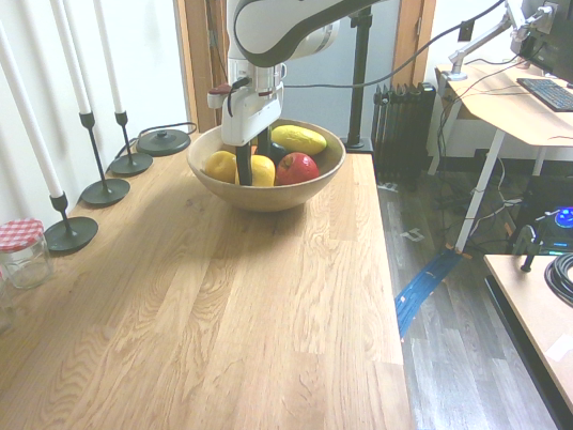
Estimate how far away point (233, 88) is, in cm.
62.7
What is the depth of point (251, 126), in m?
0.674
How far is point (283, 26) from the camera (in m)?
0.510
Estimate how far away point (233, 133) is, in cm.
64.3
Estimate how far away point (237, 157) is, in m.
0.706
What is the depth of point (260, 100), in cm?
70.2
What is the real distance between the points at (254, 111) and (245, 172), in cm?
10.6
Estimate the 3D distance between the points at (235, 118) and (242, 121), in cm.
1.1
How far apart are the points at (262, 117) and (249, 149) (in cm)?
6.2
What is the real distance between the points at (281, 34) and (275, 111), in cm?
26.6
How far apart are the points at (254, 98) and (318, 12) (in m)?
0.204
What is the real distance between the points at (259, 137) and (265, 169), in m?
0.064
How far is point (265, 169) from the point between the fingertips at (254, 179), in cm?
4.1
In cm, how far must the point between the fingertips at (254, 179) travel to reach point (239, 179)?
5.4
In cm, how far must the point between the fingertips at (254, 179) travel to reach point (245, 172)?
6.2
